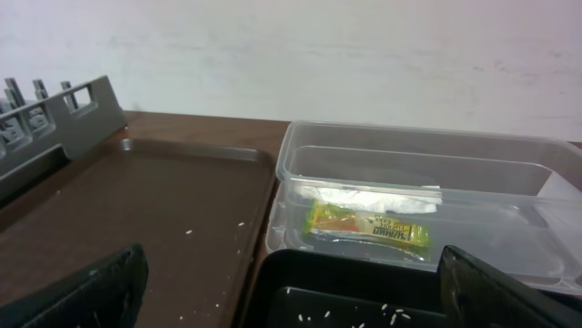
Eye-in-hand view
Query: Project the fingertip-to-black tray located at column 309, row 274 vector onto the approach axis: how long is it?
Result: around 5.1 inches
Query: What planar nudge makes the fingers point straight at the black tray located at column 309, row 274?
Result: right: 0.7 inches and down: 5.2 inches
Query: Left or right of the claw is the tub located at column 409, row 155?
Result: right
Query: How far is the tub located at column 409, row 155 in front of your fingers, counting only the gripper's forward direction?
Result: around 10.6 inches
